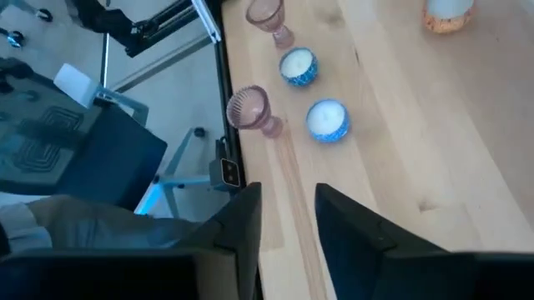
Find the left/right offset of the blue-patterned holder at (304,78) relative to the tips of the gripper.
2 inches right.
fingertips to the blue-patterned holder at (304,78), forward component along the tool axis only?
14 inches.
